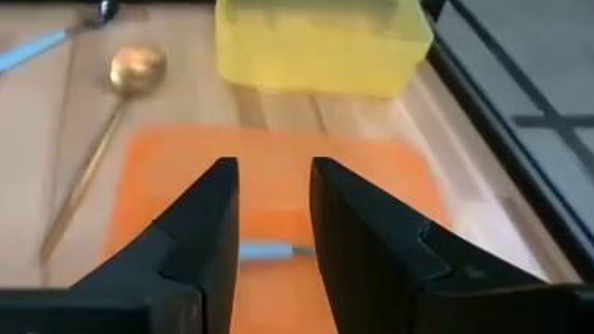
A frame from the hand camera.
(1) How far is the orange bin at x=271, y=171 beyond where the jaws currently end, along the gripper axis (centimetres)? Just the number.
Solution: 21.8
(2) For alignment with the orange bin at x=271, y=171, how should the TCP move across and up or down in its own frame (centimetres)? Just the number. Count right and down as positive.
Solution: 1.3, 11.8
